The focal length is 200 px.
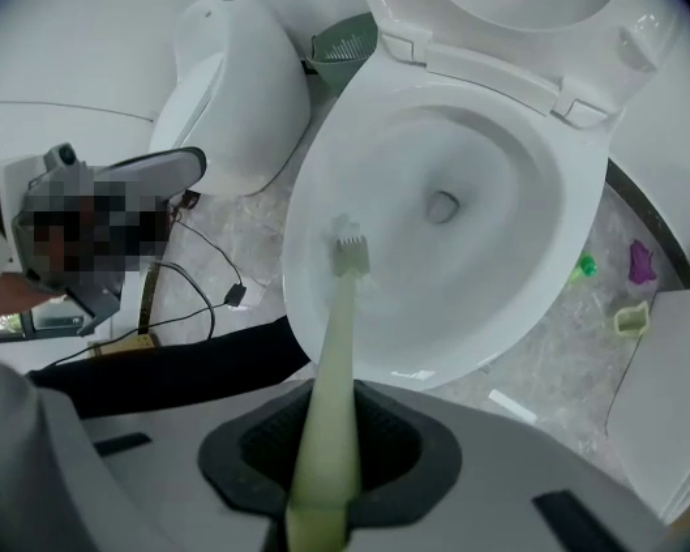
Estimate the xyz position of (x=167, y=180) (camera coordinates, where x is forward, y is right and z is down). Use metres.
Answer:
(0.096, -0.116, -0.065)

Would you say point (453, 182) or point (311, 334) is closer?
point (311, 334)

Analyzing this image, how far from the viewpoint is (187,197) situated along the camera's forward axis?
935 millimetres

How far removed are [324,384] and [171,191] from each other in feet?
0.515

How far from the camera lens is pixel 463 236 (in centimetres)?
35.7

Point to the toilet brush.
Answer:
[335, 339]

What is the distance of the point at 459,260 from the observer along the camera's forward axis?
33.6 centimetres

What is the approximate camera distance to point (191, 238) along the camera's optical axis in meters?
0.976

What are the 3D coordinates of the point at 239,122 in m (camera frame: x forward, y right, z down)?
(0.466, -0.311, -0.469)

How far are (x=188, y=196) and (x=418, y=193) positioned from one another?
1241mm

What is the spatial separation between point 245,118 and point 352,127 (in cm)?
47.7

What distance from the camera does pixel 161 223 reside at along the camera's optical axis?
134mm

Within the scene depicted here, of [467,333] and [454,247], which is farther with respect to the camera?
[454,247]

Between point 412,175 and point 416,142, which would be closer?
point 416,142

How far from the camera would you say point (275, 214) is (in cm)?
75.8

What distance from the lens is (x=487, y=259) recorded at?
29.0 centimetres

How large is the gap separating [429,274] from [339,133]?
0.282 meters

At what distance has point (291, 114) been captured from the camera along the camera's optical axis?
0.597 m
